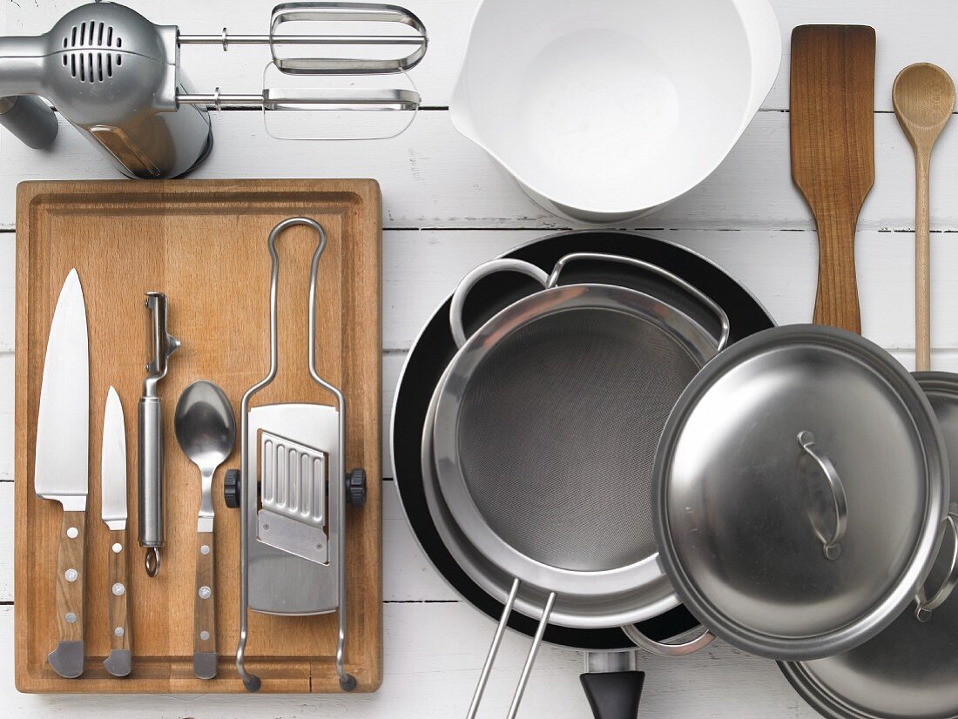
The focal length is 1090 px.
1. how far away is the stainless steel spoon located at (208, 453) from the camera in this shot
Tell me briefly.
About 73.4 centimeters from the camera.
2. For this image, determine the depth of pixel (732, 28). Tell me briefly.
72.3 centimeters.
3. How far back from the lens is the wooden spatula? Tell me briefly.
The camera is 76.2 centimeters from the wooden spatula.
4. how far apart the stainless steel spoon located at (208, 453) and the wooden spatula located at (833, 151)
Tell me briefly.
Best guess: 48.1 centimeters.
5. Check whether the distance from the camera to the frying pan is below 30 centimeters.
nope
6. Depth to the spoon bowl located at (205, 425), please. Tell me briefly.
Roughly 73.4 centimeters from the viewpoint.
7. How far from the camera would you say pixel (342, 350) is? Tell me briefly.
The depth is 74.6 centimeters.
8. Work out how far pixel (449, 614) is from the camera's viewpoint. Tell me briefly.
Pixel (449, 614) sits about 75.6 centimeters away.
